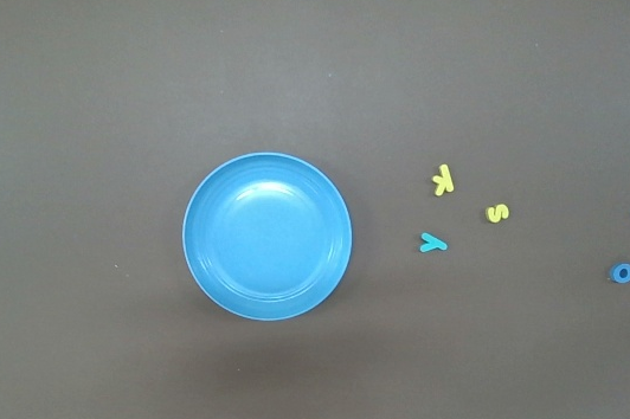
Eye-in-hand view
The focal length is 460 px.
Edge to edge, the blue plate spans one hundred ninety-seven millimetres.
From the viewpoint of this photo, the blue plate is five hundred fifty-two millimetres away.
